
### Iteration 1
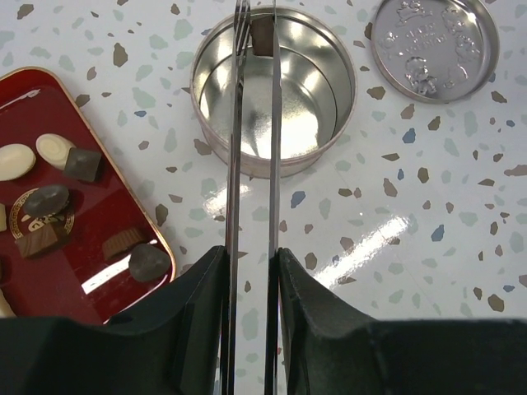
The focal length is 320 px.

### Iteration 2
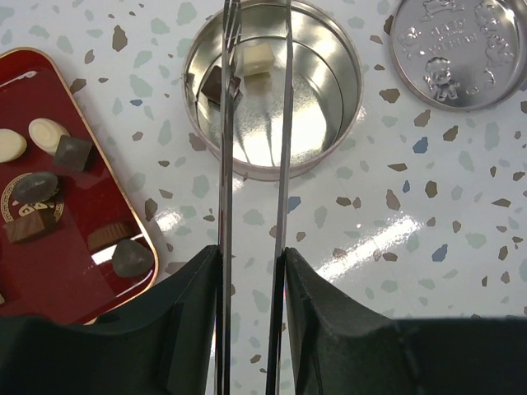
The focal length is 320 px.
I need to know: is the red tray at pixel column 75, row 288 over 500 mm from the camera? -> Nope.
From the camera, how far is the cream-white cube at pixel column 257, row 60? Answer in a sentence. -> The camera depth at the cream-white cube at pixel column 257, row 60 is 286 mm.
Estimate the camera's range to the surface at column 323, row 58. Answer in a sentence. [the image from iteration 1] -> As far as I can tell, the surface at column 323, row 58 is 290 mm from the camera.
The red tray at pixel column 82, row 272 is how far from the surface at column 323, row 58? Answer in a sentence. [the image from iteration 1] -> The actual distance between the surface at column 323, row 58 and the red tray at pixel column 82, row 272 is close to 289 mm.
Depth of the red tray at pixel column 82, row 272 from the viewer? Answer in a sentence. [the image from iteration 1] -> Looking through the camera, the red tray at pixel column 82, row 272 is about 283 mm away.
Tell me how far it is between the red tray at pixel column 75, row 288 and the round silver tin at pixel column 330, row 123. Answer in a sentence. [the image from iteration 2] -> Between the red tray at pixel column 75, row 288 and the round silver tin at pixel column 330, row 123, the distance is 273 mm.
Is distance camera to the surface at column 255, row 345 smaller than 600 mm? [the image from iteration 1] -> Yep.
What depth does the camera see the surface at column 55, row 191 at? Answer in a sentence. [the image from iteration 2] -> The camera's distance to the surface at column 55, row 191 comes out to 277 mm.
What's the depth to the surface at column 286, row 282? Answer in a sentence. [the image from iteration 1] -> From where the picture was taken, the surface at column 286, row 282 is about 100 mm away.
